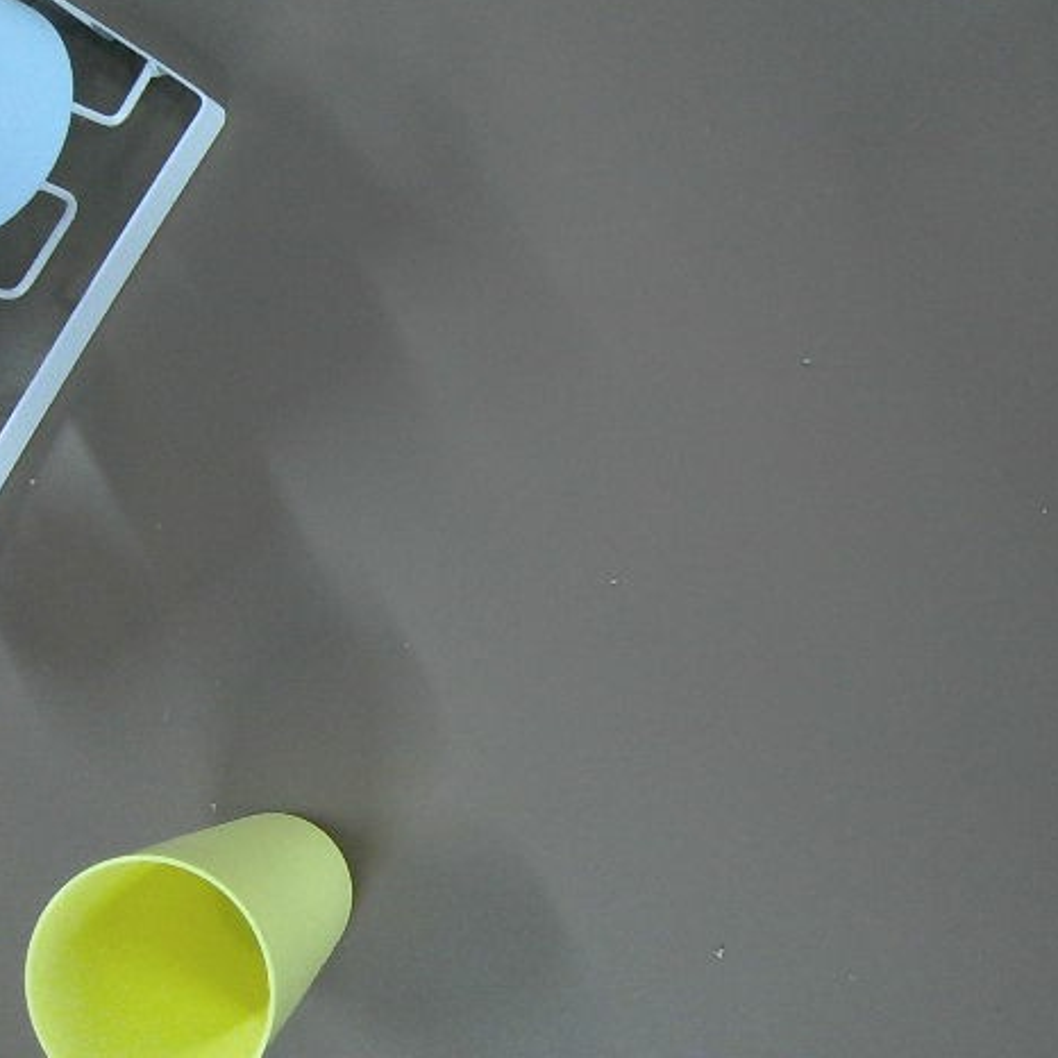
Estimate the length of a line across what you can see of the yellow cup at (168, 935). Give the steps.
True span ≈ 8.9 cm
Edge pixels: (32, 935), (339, 935)
Span in pixels = 339 − 32 = 307 px
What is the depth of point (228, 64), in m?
0.377
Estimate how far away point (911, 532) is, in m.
0.354
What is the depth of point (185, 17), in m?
0.379
